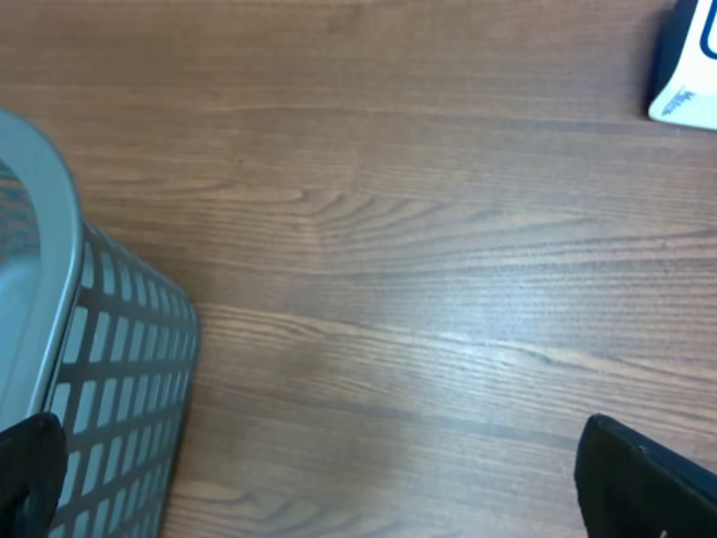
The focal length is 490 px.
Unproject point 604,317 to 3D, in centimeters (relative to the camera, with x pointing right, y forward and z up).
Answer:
(21.1, 43.8, -4.2)

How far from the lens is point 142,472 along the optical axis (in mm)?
341

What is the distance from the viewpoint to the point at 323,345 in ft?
1.469

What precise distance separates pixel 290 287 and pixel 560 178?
270mm

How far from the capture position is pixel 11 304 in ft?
1.515

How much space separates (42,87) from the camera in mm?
524

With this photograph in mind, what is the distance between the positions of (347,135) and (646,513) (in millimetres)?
445

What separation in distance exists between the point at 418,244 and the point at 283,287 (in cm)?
13.4

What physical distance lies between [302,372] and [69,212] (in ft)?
0.962

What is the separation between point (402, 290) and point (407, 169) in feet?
0.387

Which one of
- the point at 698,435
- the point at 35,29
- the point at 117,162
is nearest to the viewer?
the point at 698,435

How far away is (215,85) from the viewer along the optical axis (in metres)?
0.508

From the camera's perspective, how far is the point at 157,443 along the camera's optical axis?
36.2 centimetres

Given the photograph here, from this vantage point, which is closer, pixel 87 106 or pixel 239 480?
pixel 239 480

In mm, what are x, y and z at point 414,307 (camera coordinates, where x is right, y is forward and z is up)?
(50, 450, -35)

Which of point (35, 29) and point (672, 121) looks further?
point (35, 29)

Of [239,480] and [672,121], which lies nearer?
[239,480]

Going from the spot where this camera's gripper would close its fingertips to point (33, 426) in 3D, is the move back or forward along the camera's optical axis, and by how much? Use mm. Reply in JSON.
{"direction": "back", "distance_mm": 18}

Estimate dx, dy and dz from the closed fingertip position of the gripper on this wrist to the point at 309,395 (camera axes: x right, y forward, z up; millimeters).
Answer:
(-36, 346, -81)

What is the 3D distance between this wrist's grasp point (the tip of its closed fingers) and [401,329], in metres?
0.356

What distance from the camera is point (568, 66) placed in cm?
48.4

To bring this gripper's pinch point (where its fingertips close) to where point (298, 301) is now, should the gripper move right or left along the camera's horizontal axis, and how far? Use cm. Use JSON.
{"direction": "left", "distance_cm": 4.9}

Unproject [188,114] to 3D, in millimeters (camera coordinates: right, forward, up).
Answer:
(-182, 503, 165)

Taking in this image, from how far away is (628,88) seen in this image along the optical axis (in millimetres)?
476

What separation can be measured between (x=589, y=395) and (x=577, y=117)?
0.254 meters

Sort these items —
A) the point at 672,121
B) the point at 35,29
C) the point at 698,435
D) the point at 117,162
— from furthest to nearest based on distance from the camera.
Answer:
the point at 35,29, the point at 117,162, the point at 672,121, the point at 698,435

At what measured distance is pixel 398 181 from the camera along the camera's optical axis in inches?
18.64
